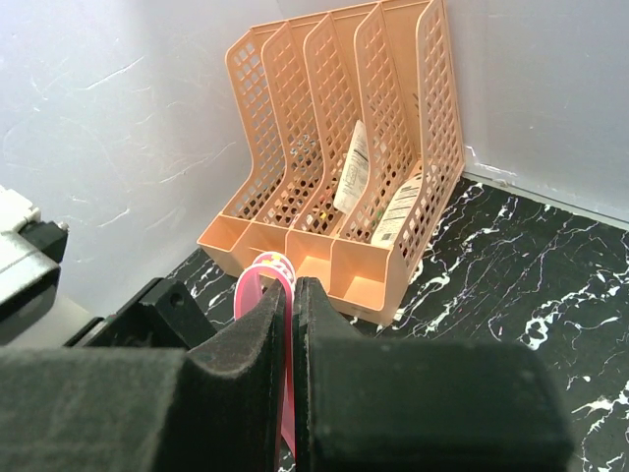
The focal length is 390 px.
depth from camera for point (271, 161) 0.724 meters.
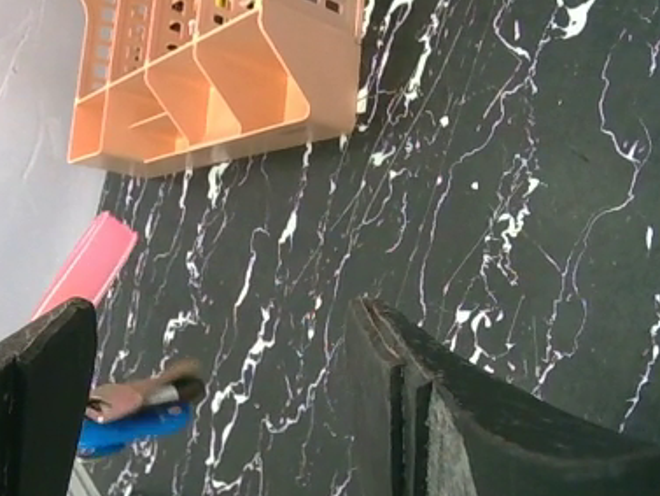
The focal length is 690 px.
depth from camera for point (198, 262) 0.622 meters.
